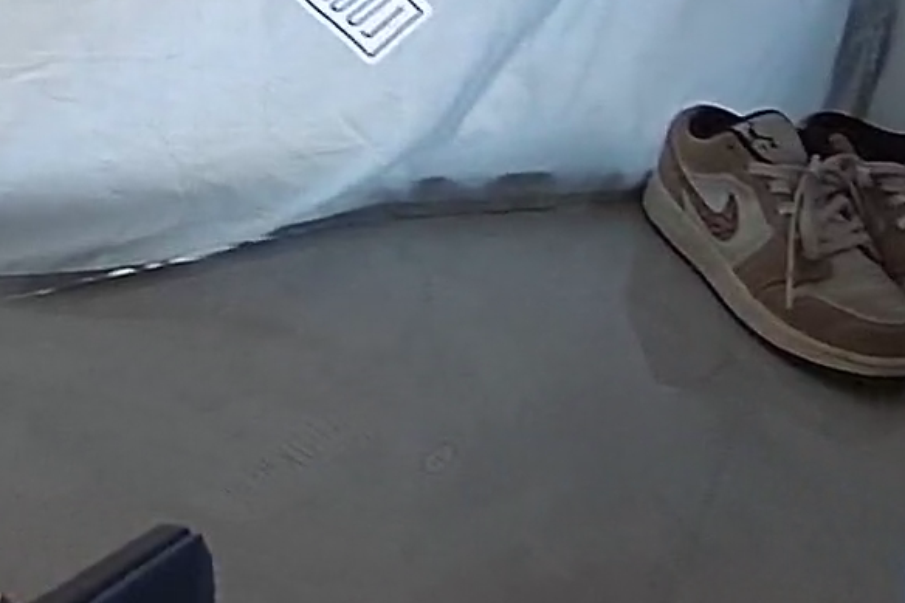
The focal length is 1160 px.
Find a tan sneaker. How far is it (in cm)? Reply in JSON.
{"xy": [741, 194], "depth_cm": 73.5}
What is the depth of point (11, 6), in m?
0.569
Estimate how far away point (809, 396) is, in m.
0.670
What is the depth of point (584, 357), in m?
0.662
